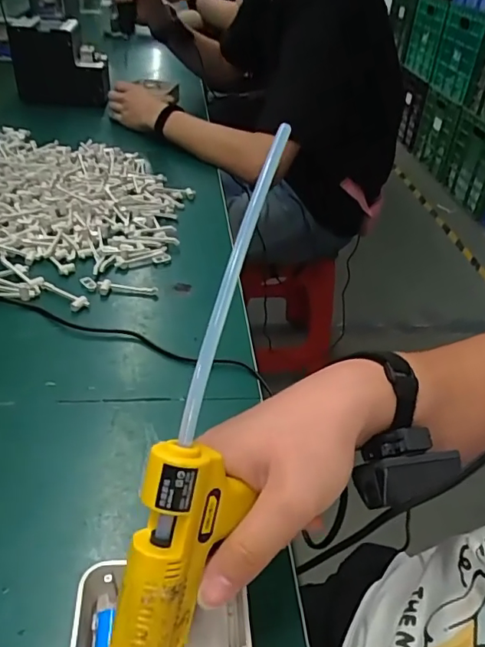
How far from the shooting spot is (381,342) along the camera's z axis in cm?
171.8

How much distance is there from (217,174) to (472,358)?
654 mm

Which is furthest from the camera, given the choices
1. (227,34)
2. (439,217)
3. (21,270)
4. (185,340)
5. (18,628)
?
(439,217)

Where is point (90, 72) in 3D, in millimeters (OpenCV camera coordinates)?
(-331, -545, 1143)

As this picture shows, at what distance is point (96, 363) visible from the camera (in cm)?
50.8

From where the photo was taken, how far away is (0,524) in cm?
36.4

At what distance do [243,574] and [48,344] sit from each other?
1.163ft

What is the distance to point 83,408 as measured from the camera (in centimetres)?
46.1

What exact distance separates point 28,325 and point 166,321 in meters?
0.14

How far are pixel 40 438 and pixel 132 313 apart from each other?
0.613ft

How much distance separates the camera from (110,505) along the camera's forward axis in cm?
38.3

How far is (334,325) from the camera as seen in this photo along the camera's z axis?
1.85m

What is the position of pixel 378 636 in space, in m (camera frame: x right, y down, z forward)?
(0.105, 0.241, 0.382)

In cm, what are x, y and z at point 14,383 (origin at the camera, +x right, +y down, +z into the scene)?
(-21.1, 5.7, 47.7)

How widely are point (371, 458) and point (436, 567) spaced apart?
0.438ft

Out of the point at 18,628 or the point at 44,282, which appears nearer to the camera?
the point at 18,628

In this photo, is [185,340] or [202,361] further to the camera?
[185,340]

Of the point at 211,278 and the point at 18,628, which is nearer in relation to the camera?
the point at 18,628

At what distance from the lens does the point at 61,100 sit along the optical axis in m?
1.17

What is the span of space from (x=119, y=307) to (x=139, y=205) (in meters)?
0.24

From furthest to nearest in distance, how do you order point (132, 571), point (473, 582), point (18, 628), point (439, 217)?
point (439, 217) → point (473, 582) → point (18, 628) → point (132, 571)

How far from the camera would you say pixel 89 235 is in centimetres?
67.9

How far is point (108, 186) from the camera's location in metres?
0.79
